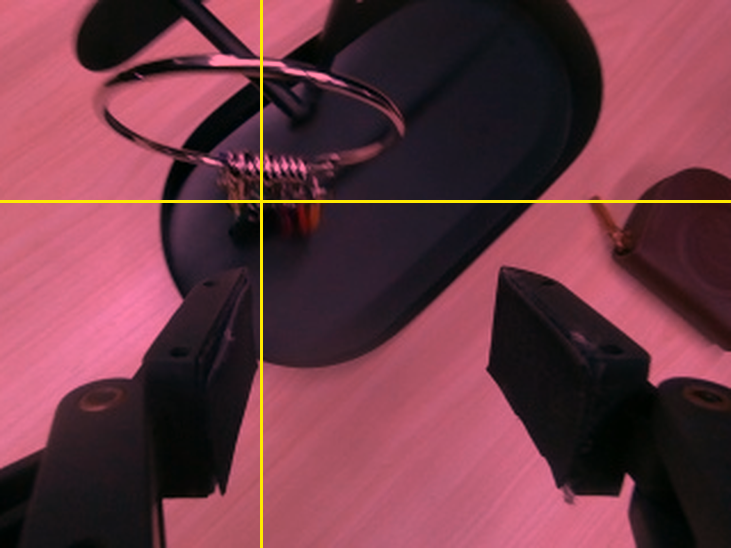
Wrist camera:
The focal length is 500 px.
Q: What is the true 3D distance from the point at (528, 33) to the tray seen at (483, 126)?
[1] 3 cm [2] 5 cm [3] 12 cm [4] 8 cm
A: [4] 8 cm
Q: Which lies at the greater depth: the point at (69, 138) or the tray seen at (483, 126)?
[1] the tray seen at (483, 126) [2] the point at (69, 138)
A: [1] the tray seen at (483, 126)
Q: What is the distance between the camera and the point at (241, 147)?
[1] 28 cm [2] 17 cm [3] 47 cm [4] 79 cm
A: [1] 28 cm
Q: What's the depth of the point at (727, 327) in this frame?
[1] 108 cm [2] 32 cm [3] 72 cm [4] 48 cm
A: [2] 32 cm
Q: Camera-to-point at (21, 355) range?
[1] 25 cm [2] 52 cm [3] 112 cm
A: [1] 25 cm
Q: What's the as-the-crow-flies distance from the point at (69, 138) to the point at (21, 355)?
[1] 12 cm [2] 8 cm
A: [1] 12 cm
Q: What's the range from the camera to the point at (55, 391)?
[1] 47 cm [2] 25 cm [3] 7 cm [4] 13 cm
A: [2] 25 cm
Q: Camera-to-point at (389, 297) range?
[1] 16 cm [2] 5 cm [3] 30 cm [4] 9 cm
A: [3] 30 cm
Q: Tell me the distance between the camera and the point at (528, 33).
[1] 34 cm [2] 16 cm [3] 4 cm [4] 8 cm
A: [1] 34 cm
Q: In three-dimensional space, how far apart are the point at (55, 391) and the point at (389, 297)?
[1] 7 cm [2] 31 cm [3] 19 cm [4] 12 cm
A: [3] 19 cm
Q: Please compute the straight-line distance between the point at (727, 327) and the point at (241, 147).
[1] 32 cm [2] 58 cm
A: [1] 32 cm
